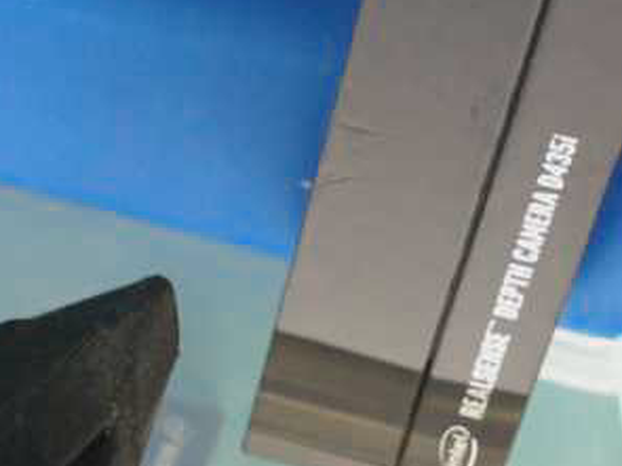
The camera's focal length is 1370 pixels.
Prompt: Give the depth of the spot near column 462, row 119 relative to the camera.
Response: The distance from the camera to the spot near column 462, row 119 is 0.244 m.

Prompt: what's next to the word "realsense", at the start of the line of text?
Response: an oval intel logo

Prompt: For this photo, is the point at column 606, row 372 or the point at column 471, row 441 closer to the camera?
Response: From the camera's viewpoint, the closer of the point at column 606, row 372 and the point at column 471, row 441 is the point at column 471, row 441.

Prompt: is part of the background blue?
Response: yes, there's a big blue area behind the grey object.

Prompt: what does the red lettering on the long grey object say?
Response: the lettering is actually white, and it reads "realsense depth camera d435i".

